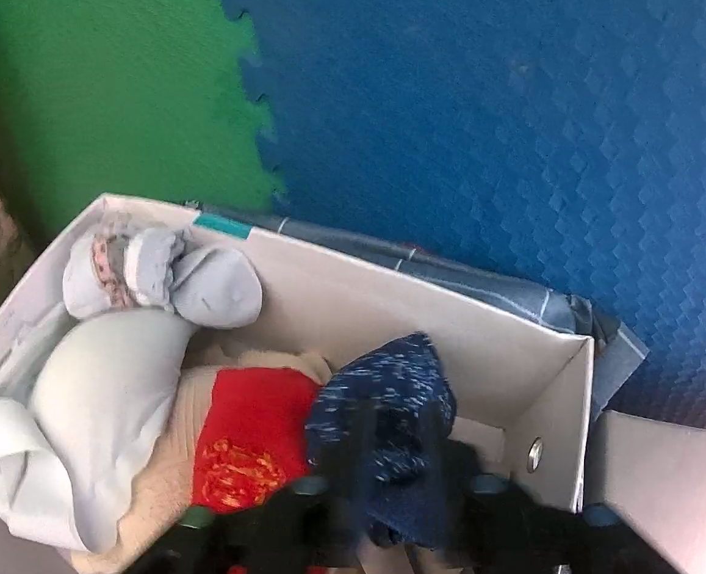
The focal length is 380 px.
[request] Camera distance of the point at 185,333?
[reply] 0.186 m.
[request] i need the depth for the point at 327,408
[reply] 0.128 m.
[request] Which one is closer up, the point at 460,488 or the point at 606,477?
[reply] The point at 460,488.
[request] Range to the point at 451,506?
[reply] 0.071 m.
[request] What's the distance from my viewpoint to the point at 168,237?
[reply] 0.178 m.
